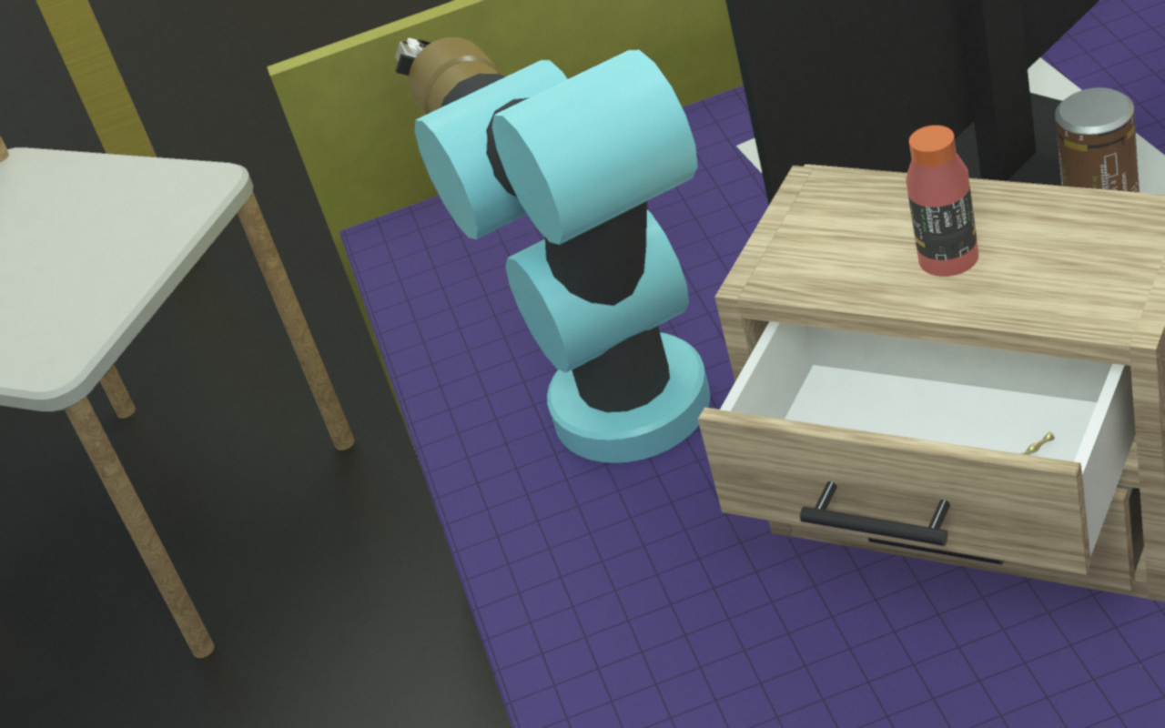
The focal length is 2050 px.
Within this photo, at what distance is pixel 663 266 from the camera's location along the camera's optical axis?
5.430 ft

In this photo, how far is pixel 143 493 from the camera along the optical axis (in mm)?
2839

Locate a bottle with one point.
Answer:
(940,204)

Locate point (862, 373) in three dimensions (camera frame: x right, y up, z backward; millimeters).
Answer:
(212, -7, -1550)

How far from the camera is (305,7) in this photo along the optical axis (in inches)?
149.62

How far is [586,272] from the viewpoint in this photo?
5.246 ft

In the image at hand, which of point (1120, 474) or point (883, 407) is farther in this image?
point (883, 407)

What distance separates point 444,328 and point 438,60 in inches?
11.79

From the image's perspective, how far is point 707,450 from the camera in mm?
1434

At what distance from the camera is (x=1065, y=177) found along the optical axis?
179.1 centimetres

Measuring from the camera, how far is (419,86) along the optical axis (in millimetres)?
1747

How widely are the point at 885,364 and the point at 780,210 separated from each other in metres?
0.140

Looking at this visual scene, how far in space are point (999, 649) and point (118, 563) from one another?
1.554 meters

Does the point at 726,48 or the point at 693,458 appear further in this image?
the point at 726,48

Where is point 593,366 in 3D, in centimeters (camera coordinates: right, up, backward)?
(0.9, -0.2, -170.3)

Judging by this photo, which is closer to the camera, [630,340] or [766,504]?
[766,504]

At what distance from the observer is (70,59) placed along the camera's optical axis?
2983 millimetres

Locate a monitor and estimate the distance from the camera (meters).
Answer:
[900,82], 1.759 meters

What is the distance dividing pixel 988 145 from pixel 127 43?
2369mm
